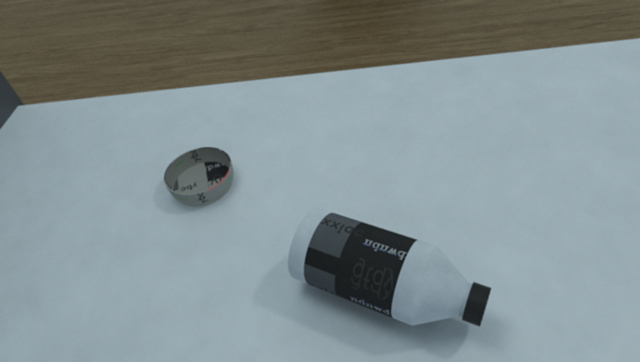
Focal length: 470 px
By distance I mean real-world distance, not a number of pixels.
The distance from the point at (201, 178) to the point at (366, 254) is 24.7 centimetres.
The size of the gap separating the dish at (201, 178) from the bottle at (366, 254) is 12.8 centimetres.
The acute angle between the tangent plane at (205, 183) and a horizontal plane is 0 degrees.
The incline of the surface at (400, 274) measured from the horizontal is 28 degrees.
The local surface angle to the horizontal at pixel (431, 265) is 32 degrees.
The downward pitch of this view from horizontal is 45 degrees.
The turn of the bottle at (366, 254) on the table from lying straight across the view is 28 degrees.
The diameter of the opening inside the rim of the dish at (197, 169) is 7.1 centimetres.
